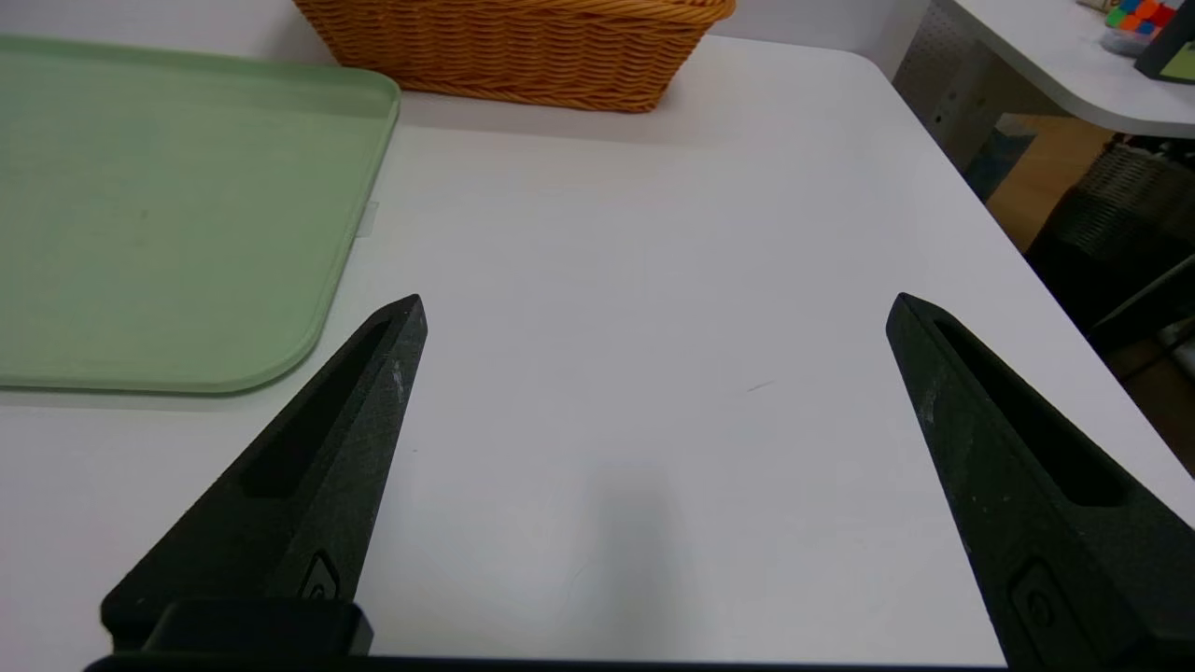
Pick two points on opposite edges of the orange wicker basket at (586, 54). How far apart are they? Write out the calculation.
Actual size ≈ 23.2 cm
Opposite edges: (335, 56), (687, 56)
Size in the image = 687 - 335 = 352 px
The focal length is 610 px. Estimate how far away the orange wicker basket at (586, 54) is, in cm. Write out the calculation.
Depth = focal length * actual size / size in the image = 610 * 23.2 / 352 = 40.2 cm
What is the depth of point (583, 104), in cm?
42.7
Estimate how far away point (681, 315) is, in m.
0.308
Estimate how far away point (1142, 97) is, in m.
0.588
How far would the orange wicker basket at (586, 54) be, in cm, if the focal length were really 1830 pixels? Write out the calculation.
Depth = focal length * actual size / size in the image = 1830 * 23.2 / 352 = 120.6 cm
